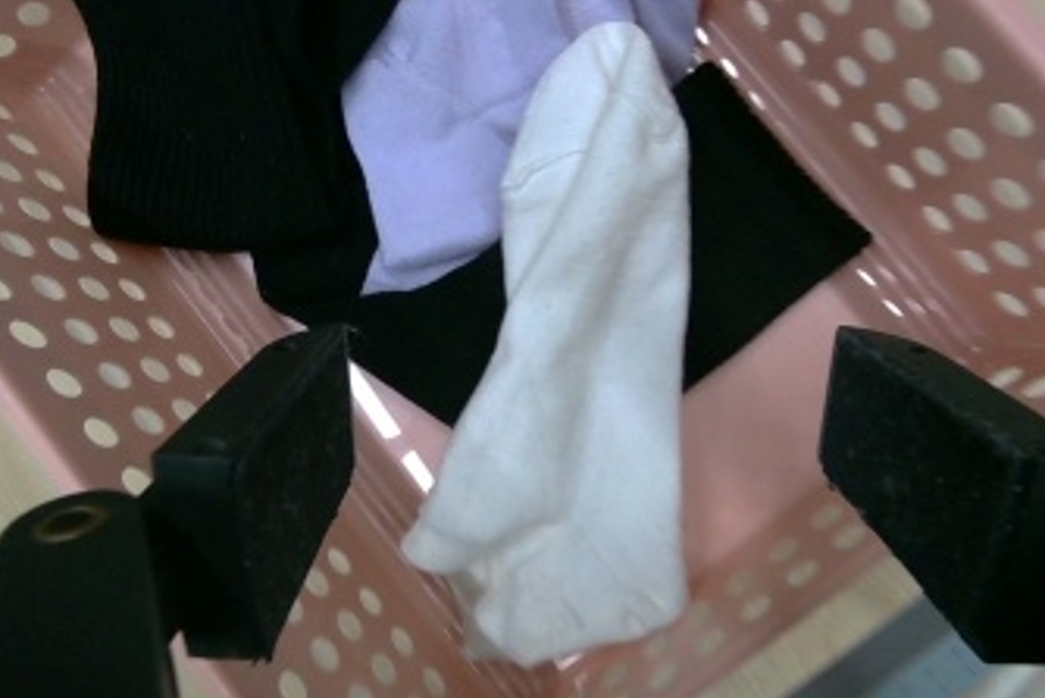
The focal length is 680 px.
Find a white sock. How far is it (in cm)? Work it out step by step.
Position in the image: (549, 521)
Edge pixels: (545, 73), (545, 658)
Span in pixels = 658 − 73 = 585 px
True span ≈ 16.6 cm
Distance from the camera = focal length × true span ÷ span in pixels = 680 × 16.6 ÷ 585 = 19.3 cm
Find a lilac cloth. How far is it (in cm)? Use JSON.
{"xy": [499, 10], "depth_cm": 19.8}
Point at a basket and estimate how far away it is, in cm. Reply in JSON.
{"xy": [977, 142], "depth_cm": 14.9}
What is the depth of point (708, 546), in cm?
20.9
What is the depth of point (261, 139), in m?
0.198
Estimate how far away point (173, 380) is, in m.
0.194
